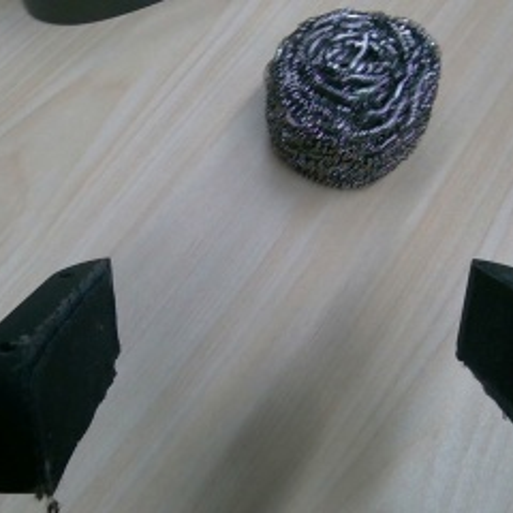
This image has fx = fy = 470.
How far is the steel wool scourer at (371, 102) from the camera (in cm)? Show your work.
Actual size ≈ 5.4 cm
Edges: (269, 85), (431, 112)
Size in pixels = √((431 − 269)² + (112 − 85)²) = 164 px
Distance = focal length × actual size / size in pixels = 470 × 5.4 / 164 = 15.5 cm
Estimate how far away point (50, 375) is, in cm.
7.0
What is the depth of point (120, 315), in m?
0.16
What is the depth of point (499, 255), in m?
0.16
